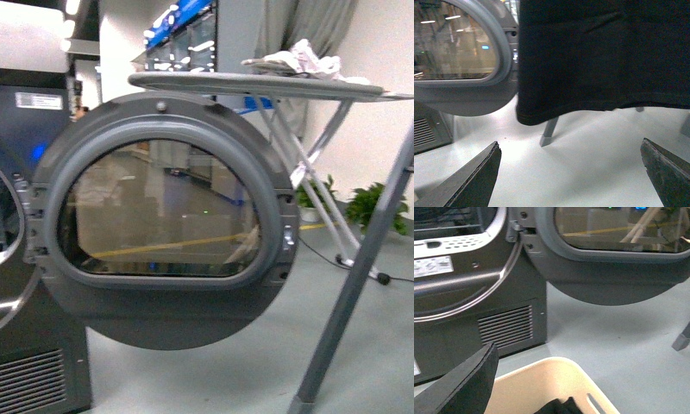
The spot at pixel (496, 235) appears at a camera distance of 0.599 m.
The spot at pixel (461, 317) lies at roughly 0.691 m from the camera.
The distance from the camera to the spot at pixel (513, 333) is 0.790 m.
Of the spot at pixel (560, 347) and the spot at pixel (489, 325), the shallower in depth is the spot at pixel (489, 325).
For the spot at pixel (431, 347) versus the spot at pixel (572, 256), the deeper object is the spot at pixel (431, 347).
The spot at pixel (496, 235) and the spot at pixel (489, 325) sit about 0.268 m from each other.
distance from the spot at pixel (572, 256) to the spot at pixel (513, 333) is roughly 0.335 m
